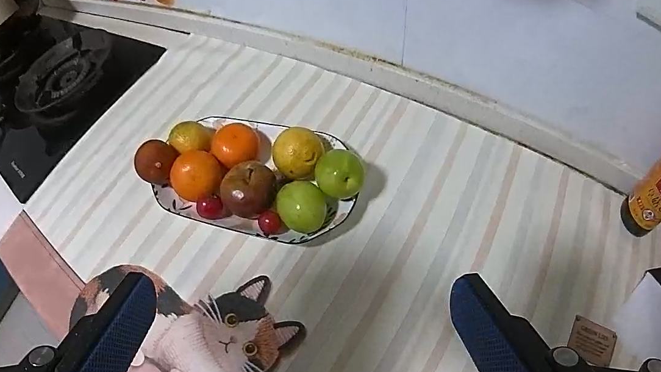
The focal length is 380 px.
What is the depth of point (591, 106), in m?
0.365
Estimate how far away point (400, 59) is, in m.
0.506
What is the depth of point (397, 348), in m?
0.352
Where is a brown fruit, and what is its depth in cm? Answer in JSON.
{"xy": [248, 189], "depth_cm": 40.8}
